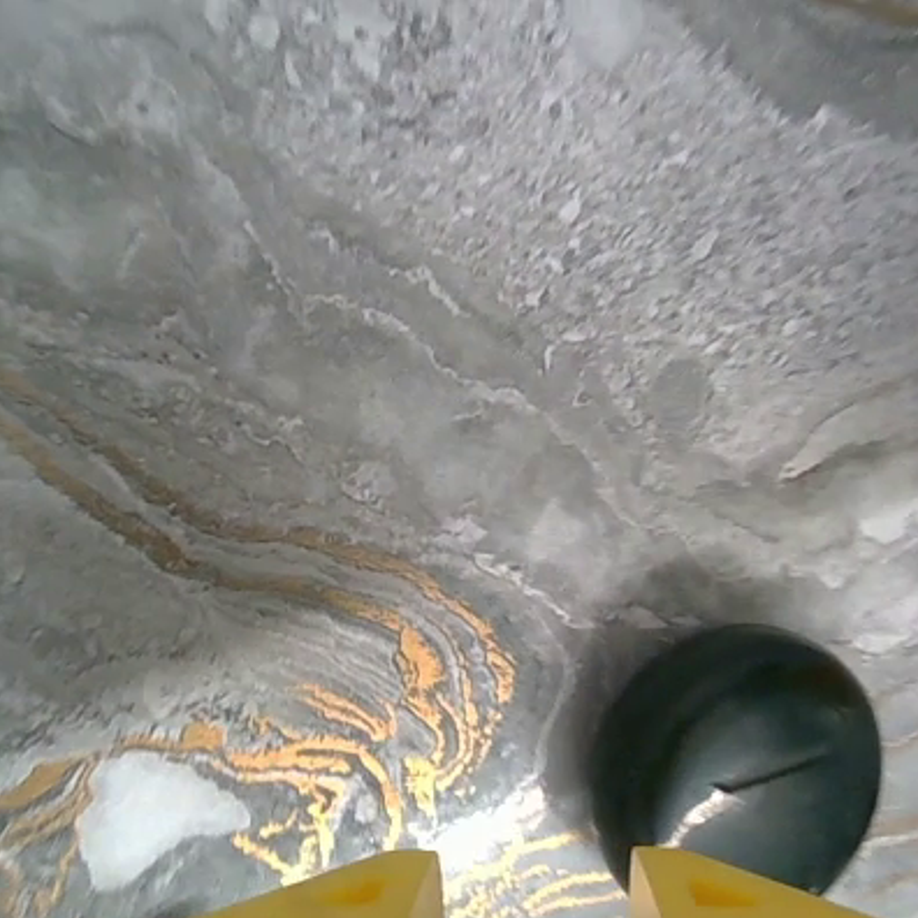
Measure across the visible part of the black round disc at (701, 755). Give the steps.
True size: about 4.5 cm
Edge pixels: (595, 751), (879, 762)
Size in the image = sqrt((879 - 595)^2 + (762 - 751)^2) = 284 px
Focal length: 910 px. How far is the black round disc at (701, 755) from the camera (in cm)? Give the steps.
Distance = focal length * true size / size in the image = 910 * 4.5 / 284 = 14.4 cm
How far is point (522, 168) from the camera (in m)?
0.127
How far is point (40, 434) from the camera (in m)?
0.110
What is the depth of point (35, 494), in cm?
11.1
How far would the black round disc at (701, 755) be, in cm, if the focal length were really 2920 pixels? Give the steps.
Distance = focal length * true size / size in the image = 2920 * 4.5 / 284 = 46.3 cm
